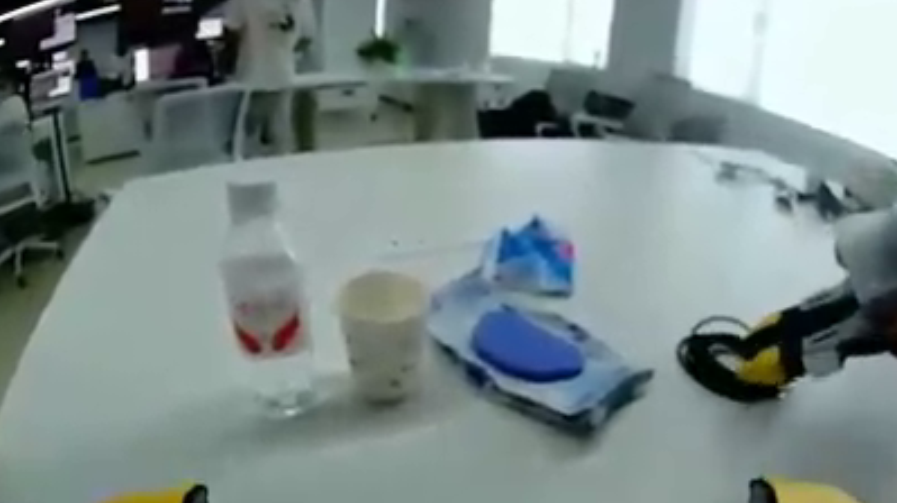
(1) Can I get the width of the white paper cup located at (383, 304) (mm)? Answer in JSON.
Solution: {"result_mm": 57}
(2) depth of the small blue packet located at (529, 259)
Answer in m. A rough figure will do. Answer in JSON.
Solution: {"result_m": 0.51}
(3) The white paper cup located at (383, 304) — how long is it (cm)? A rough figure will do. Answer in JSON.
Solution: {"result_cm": 10}
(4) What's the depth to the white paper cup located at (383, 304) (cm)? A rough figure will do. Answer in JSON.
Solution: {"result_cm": 34}
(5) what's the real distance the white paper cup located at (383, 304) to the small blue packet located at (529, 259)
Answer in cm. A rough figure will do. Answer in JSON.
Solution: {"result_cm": 22}
